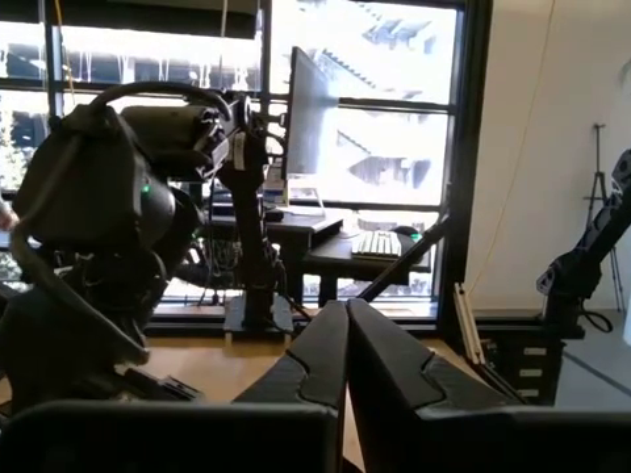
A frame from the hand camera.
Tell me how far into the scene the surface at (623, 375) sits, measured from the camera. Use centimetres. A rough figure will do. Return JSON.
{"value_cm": 270}
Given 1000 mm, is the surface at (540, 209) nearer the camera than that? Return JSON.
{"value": false}
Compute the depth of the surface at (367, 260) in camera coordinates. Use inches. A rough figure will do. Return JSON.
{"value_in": 46}
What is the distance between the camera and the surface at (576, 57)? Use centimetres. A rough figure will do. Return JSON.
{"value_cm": 296}
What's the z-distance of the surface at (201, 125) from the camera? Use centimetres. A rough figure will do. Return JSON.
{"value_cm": 32}
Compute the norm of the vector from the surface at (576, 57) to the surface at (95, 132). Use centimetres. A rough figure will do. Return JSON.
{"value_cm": 352}
